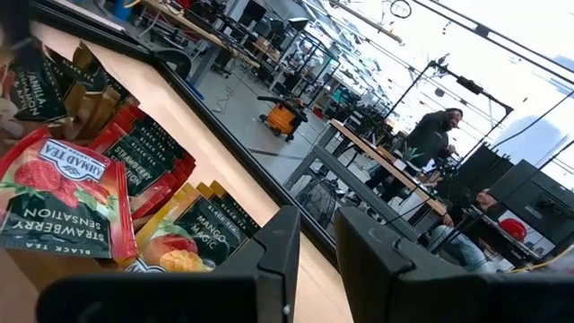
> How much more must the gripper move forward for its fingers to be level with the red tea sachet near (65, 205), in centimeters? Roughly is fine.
3
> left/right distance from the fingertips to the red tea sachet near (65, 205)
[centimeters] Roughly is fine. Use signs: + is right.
-12
